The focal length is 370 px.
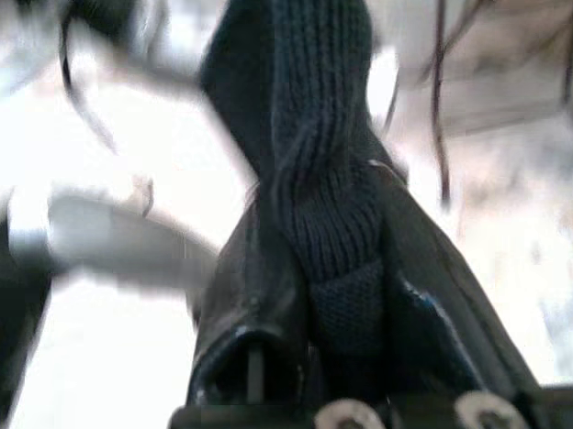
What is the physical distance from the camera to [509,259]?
0.83 meters

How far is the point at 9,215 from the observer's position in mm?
340

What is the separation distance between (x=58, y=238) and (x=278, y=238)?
342 millimetres

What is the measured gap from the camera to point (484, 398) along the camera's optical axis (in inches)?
2.42

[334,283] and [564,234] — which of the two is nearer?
[334,283]

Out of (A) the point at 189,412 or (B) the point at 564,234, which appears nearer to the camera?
(A) the point at 189,412

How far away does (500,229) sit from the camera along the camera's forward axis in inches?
34.18

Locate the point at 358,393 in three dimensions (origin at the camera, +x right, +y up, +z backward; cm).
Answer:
(1.3, -3.2, -6.5)

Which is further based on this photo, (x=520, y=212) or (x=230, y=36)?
(x=520, y=212)

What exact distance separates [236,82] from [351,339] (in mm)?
61

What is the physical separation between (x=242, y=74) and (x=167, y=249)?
31.5cm

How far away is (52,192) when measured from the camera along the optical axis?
355mm

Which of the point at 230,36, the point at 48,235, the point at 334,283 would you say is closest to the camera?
the point at 334,283

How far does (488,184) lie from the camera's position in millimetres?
930

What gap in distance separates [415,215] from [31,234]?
0.37m

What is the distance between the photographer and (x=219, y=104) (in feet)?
0.30

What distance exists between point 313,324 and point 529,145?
3.798ft

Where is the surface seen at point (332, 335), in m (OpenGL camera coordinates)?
(0.008, -0.020, -0.061)

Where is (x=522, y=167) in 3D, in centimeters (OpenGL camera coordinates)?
(61.2, 12.3, -95.4)

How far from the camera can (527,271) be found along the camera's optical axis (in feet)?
2.68

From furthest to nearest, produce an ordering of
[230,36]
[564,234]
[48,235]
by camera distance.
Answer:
[564,234] > [48,235] > [230,36]

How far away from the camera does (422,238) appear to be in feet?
0.20

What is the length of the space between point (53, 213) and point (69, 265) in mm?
50
